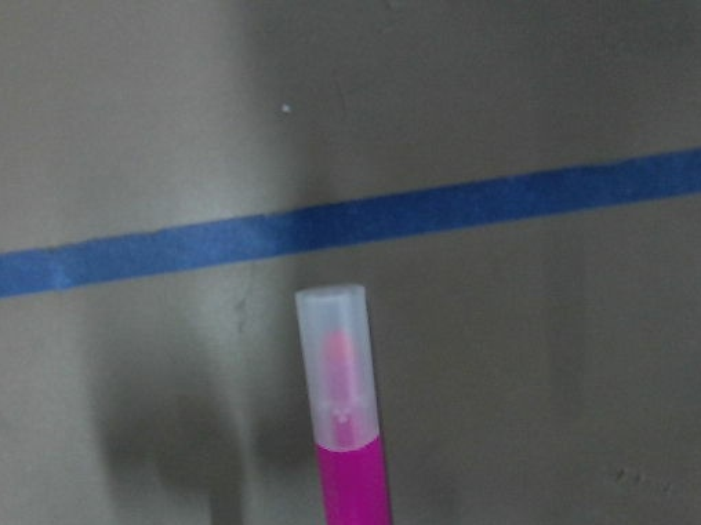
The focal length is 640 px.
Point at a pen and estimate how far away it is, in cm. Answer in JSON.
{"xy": [331, 313], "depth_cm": 14.4}
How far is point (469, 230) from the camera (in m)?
0.145
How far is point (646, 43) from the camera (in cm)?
13.6
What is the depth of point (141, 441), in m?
0.155
